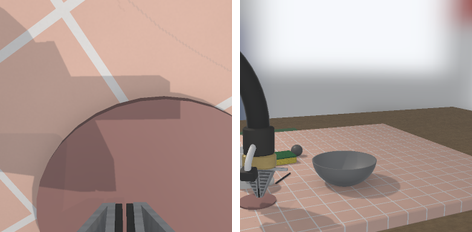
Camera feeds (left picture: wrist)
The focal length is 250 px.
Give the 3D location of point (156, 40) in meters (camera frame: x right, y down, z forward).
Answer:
(0.012, -0.022, 0.075)

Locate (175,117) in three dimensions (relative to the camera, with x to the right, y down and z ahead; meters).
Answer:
(0.018, 0.001, 0.078)

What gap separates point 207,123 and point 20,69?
0.198 feet

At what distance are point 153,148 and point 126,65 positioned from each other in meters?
0.028

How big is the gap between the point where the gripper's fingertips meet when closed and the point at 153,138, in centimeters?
2.6

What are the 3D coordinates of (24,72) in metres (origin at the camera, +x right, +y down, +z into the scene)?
(-0.028, -0.013, 0.079)

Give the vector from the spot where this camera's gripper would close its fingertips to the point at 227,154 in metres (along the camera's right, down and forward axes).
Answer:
(0.034, -0.017, 0.008)

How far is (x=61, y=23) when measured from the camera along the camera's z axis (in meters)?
0.075

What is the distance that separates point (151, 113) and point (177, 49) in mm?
21

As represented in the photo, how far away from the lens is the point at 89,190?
8.7 centimetres

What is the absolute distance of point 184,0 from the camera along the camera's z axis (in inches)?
2.82

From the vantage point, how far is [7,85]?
81 mm

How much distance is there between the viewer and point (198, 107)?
0.077 metres

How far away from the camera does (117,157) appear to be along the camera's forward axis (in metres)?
0.083

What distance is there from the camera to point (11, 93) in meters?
0.082

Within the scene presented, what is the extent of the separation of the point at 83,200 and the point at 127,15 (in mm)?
62

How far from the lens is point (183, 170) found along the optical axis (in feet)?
0.275

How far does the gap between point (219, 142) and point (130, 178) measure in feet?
0.103

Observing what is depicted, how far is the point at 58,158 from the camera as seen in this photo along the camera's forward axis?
8.4 cm
